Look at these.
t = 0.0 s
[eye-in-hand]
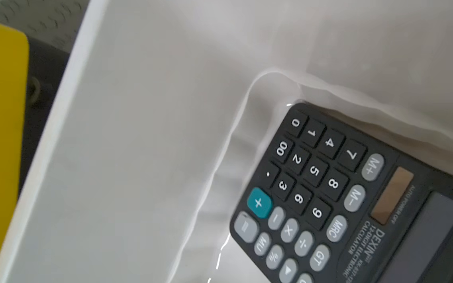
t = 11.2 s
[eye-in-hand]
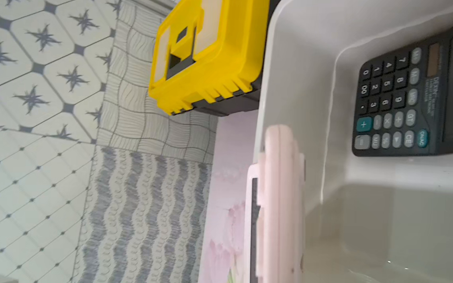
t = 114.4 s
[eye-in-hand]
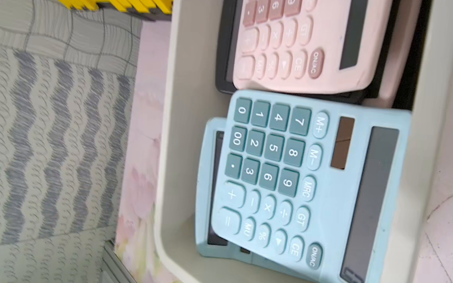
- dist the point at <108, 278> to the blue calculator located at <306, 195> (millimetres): 701
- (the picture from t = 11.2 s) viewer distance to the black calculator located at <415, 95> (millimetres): 253
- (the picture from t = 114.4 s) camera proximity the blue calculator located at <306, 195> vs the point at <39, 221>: blue calculator located at <306, 195>
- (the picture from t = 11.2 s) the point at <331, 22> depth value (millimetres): 286
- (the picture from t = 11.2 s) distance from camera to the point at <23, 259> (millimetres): 576
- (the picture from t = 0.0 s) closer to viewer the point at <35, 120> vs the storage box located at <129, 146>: storage box located at <129, 146>
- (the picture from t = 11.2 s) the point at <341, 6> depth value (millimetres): 262
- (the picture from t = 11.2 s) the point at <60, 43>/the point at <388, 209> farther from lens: point at <60, 43>
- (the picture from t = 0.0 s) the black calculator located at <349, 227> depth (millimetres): 143
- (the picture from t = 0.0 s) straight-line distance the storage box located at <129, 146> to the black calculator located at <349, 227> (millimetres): 127
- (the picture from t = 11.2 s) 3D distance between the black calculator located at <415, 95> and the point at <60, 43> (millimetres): 655
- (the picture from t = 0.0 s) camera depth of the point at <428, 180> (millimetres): 121
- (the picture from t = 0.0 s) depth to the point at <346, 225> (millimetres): 144
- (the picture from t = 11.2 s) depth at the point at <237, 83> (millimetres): 356
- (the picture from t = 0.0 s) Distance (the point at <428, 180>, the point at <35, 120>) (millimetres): 228
